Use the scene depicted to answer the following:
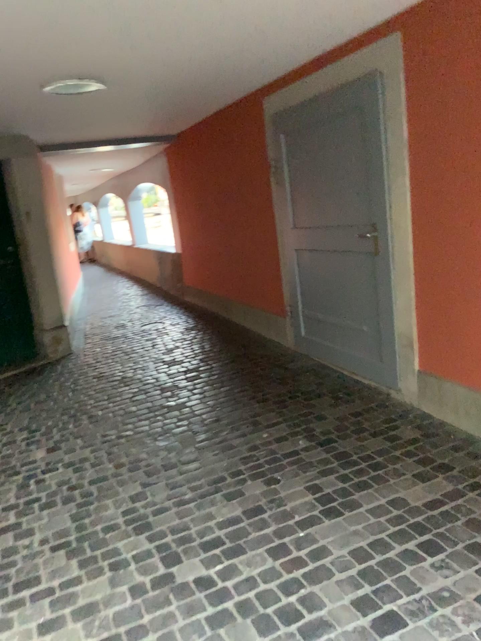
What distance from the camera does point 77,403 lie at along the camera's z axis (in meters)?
3.88

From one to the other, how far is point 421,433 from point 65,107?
3181 mm

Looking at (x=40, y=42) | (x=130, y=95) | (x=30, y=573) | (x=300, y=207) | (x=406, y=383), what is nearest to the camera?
(x=30, y=573)

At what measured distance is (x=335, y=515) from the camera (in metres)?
2.25

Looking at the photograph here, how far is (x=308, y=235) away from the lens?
3.98 m

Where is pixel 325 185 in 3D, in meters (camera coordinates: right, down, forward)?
(0.59, -0.87, 3.62)

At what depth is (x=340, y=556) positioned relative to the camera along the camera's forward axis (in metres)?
2.01

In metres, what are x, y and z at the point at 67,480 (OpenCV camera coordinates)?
(-0.90, 0.87, 2.78)

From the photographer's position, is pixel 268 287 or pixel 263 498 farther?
pixel 268 287

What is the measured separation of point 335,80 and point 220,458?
7.73ft

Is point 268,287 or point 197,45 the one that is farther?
point 268,287

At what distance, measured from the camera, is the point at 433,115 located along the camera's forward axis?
265cm

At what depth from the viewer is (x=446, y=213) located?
2689 mm

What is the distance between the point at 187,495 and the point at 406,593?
3.55 feet

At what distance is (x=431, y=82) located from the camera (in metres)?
2.62

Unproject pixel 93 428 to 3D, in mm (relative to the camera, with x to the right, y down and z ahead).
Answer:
(-940, 736, 3412)

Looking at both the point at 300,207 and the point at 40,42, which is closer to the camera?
the point at 40,42

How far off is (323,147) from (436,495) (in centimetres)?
228

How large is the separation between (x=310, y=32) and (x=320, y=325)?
2046mm

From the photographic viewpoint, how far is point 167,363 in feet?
15.0

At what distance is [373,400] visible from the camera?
11.0ft

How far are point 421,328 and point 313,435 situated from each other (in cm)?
87

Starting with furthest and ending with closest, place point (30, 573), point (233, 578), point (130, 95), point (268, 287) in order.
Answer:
point (268, 287), point (130, 95), point (30, 573), point (233, 578)
